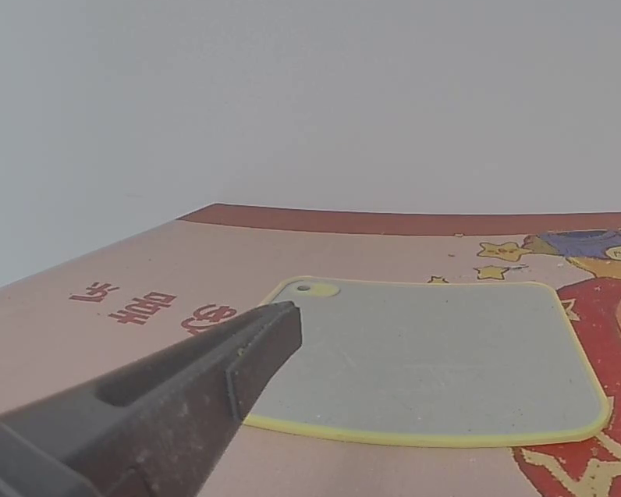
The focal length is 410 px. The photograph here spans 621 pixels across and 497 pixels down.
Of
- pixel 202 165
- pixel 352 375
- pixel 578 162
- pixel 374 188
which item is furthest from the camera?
pixel 202 165

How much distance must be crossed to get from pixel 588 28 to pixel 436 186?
1.141 feet

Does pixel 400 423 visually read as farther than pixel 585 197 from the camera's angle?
No

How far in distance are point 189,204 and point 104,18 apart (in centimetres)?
40.5

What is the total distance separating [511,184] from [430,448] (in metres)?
0.474

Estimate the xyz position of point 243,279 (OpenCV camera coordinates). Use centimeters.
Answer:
(-6.9, 3.3, 45.2)

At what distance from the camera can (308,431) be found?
9.33 inches

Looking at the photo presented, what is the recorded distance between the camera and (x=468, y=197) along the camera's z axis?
599 millimetres

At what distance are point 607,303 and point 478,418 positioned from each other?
0.184 m

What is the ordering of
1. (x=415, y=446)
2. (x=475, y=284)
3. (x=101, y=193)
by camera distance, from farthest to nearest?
(x=101, y=193)
(x=475, y=284)
(x=415, y=446)

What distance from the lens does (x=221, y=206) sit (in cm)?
75.1

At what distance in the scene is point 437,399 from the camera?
9.50 inches

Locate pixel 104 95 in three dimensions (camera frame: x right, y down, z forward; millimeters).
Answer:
(-428, -268, 794)

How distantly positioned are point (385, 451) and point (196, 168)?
0.638m

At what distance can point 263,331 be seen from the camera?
104 millimetres

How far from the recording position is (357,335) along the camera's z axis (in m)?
0.323

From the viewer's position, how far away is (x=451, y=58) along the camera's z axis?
53.4 centimetres

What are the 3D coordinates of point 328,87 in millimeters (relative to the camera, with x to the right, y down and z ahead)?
(19, -247, 620)

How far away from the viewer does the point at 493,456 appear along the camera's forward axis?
195 millimetres

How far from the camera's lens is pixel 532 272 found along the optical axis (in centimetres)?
38.6

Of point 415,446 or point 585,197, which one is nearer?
point 415,446

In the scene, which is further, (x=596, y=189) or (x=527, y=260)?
(x=596, y=189)

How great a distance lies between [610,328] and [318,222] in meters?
0.440
